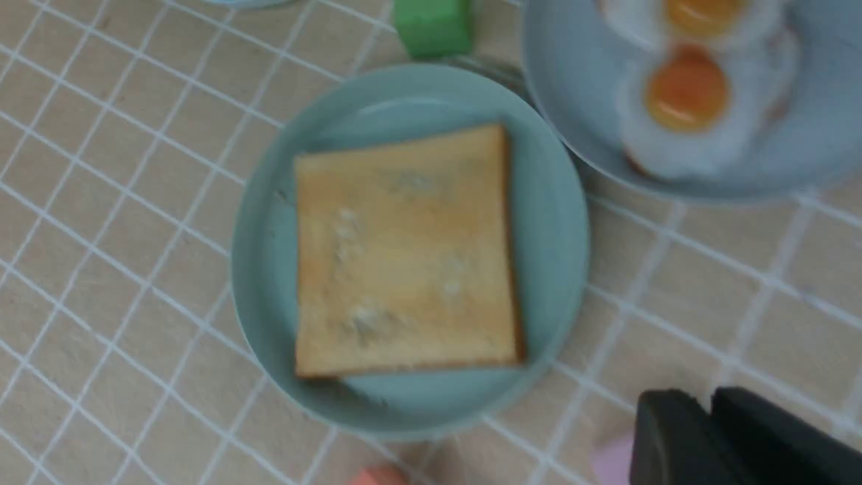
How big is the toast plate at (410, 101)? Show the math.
Real size ~ 18.8 cm
Edges: (364, 433), (455, 68)
Apparent size = sqrt((455 - 364)**2 + (433 - 68)**2) = 376 px
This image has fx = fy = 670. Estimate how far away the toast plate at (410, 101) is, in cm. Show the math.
Distance = focal length * real size / apparent size = 670 * 18.8 / 376 = 33.5 cm
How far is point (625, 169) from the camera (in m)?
0.320
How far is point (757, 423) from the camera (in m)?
0.096
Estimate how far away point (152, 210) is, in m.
0.405
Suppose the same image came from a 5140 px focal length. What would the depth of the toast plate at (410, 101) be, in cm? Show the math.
Distance = focal length * real size / apparent size = 5140 * 18.8 / 376 = 257.0 cm
